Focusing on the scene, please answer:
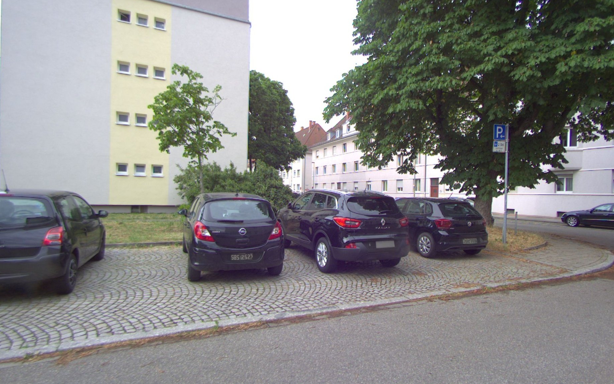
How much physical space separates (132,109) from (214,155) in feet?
16.6

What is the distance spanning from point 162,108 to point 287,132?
18.0 m

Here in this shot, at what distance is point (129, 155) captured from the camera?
1902 centimetres

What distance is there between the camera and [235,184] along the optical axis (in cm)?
1852

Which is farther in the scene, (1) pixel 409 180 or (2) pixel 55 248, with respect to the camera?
(1) pixel 409 180

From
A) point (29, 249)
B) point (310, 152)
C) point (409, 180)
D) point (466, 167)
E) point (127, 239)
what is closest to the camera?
point (29, 249)

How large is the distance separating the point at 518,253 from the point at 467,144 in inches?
205

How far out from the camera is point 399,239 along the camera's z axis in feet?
20.6

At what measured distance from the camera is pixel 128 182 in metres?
19.0

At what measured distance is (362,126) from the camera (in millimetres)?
12844

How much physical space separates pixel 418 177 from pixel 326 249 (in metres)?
33.3

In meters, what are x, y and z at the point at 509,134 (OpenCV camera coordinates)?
(7.31, -1.98, 11.81)

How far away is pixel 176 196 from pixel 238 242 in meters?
16.0

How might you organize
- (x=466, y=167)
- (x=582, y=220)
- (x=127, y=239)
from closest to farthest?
(x=127, y=239)
(x=466, y=167)
(x=582, y=220)

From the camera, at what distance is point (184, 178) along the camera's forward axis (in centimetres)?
1819

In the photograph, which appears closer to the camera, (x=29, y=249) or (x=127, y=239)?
(x=29, y=249)

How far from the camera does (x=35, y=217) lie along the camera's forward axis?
183 inches

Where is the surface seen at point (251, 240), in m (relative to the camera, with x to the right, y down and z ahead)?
(-0.94, 0.79, 5.61)

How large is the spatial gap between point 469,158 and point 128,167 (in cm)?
1758

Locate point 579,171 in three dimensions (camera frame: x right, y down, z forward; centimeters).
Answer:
(1901, -136, 2268)

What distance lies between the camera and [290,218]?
19.2 feet

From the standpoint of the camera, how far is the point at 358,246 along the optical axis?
20.2ft
